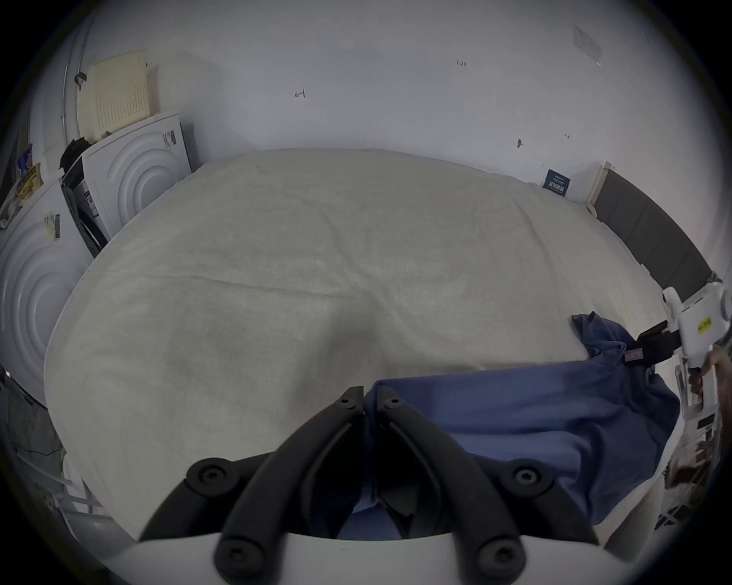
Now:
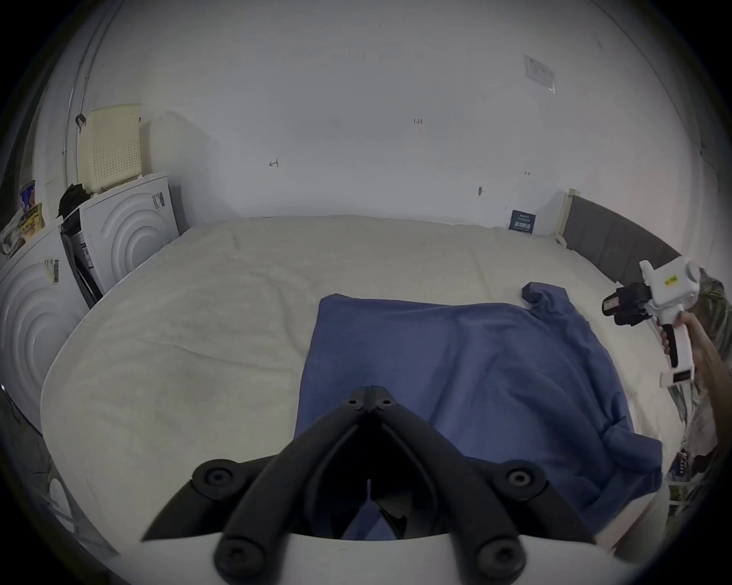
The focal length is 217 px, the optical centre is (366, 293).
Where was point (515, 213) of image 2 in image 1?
[550, 172]
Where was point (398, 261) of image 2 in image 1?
[446, 195]
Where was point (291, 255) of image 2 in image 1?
[328, 180]
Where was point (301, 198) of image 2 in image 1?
[329, 131]
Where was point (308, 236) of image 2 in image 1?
[342, 164]
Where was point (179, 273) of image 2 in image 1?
[196, 203]
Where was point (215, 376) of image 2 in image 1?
[249, 307]
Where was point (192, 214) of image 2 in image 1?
[206, 151]
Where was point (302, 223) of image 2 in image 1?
[332, 153]
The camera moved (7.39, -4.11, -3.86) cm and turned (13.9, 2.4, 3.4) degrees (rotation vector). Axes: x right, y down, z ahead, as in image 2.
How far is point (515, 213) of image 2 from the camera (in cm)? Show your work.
Same point in image 1: (550, 172)
Lens distortion: too large to triangulate
Depth ≈ 92.3 cm
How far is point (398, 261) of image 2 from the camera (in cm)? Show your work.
Same point in image 1: (446, 195)
Lens distortion: too large to triangulate
Depth ≈ 53.3 cm
